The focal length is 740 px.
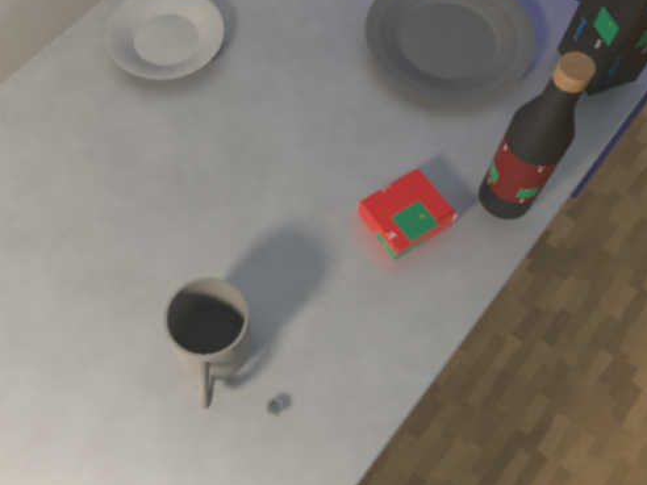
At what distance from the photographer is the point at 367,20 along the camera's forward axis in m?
0.920

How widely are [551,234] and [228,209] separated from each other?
1.104 meters

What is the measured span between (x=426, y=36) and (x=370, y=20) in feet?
0.243

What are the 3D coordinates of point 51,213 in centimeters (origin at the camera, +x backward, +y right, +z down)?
(-80.9, -30.2, -3.2)

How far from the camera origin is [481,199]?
832mm

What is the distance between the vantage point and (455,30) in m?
0.935

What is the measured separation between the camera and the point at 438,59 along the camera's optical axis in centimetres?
91.5

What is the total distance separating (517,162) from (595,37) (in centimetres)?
23.1

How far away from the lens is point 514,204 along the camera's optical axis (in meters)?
0.798

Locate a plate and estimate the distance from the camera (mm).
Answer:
(165, 33), 916 mm

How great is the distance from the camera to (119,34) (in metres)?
0.902

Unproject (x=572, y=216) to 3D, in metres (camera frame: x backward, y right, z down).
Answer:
(-1.752, 0.576, -0.062)

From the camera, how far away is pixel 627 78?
35.47 inches

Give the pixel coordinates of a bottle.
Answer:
(535,141)

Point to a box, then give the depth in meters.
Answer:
[407,213], 0.798 meters

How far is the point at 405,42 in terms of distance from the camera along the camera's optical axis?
924mm
